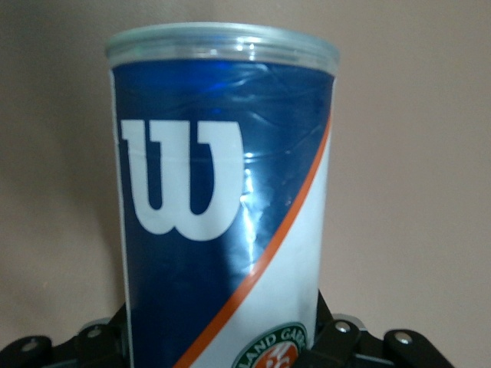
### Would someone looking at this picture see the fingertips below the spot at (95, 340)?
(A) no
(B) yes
(A)

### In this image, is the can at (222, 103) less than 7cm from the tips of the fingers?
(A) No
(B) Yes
(A)

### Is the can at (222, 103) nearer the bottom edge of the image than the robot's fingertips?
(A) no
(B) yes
(A)

